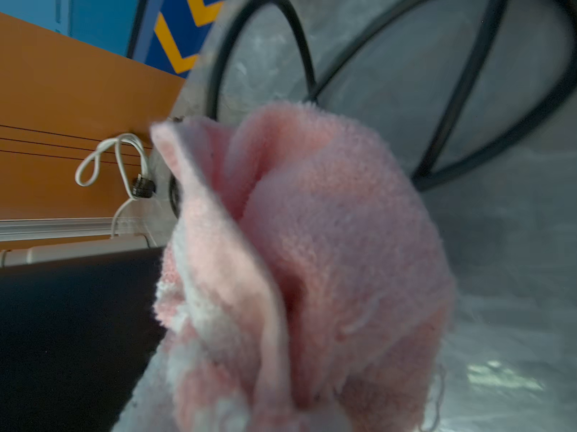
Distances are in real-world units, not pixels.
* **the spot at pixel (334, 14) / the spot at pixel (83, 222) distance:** 88 centimeters
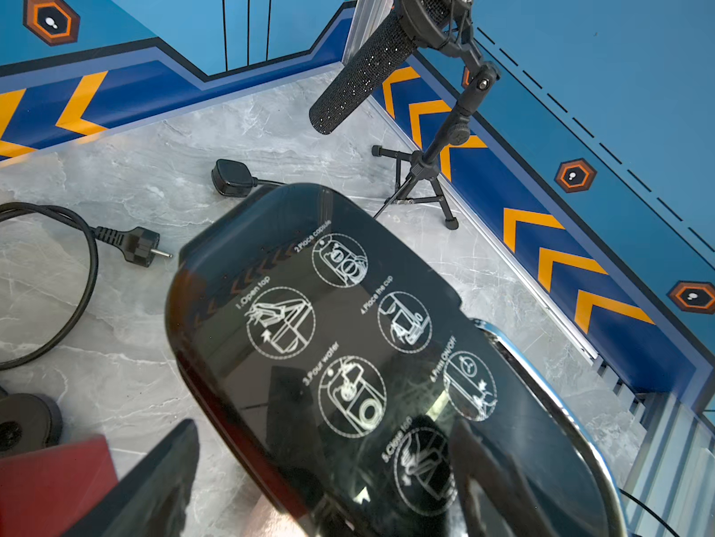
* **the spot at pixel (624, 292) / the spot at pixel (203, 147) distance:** 63 centimeters
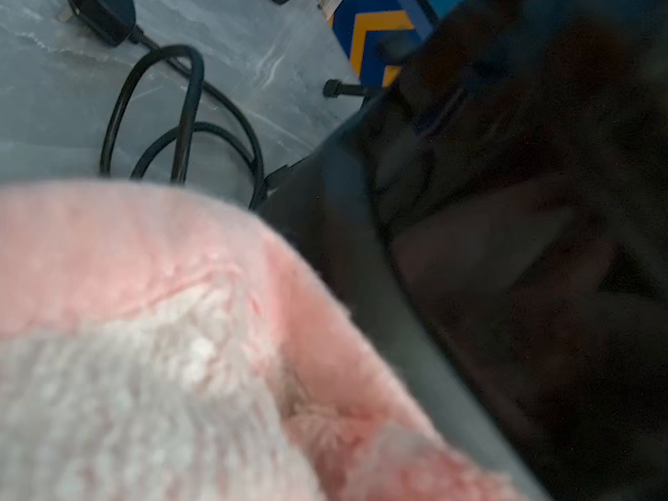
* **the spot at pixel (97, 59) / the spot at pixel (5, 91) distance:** 8 centimeters
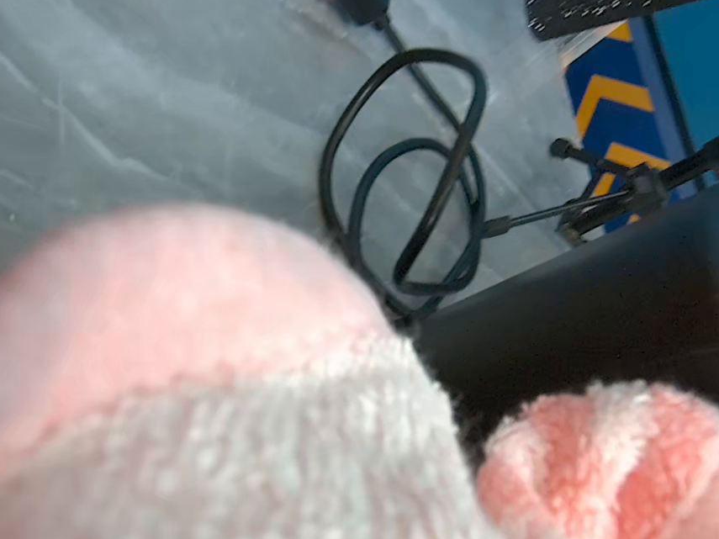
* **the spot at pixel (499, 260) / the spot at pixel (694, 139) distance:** 31 centimeters
